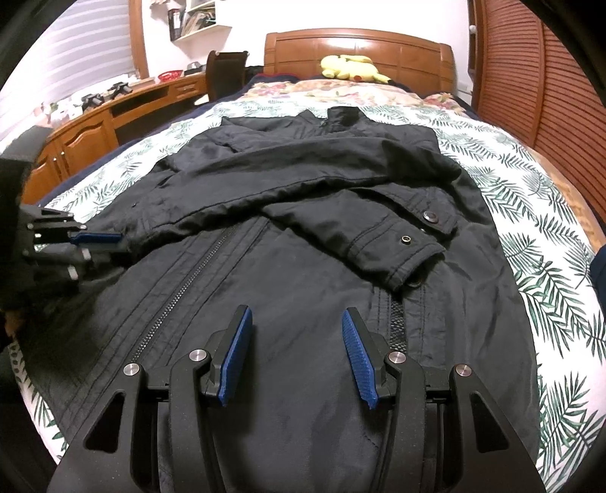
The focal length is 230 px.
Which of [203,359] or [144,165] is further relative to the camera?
[144,165]

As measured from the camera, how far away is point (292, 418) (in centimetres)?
8.7

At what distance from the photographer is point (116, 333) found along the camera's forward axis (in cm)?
11.7

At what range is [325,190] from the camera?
0.717 feet

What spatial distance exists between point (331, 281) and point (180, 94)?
71.70 inches

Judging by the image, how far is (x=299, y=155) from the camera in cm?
24.6

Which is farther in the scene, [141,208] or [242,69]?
[242,69]

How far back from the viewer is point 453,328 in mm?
116

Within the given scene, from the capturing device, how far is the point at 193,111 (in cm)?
91.4

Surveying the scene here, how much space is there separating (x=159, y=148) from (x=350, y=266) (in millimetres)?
581

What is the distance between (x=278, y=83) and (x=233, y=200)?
1.51 metres

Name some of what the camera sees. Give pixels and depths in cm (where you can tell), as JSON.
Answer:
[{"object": "wooden headboard", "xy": [360, 49]}, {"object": "slatted wooden wardrobe", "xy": [538, 83]}, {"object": "yellow plush toy", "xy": [352, 66], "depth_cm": 113.6}, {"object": "wooden desk", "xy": [114, 110]}, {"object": "leaf-print sheet", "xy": [538, 235]}, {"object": "large black jacket", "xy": [288, 235], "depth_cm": 18.9}]

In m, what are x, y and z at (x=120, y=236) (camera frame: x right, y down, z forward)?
(-0.171, -0.014, 0.177)

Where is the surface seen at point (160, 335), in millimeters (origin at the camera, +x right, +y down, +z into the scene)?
(-84, 52, 120)

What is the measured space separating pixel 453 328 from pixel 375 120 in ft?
1.91

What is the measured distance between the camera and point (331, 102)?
30.97 inches

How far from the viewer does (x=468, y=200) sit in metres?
0.21
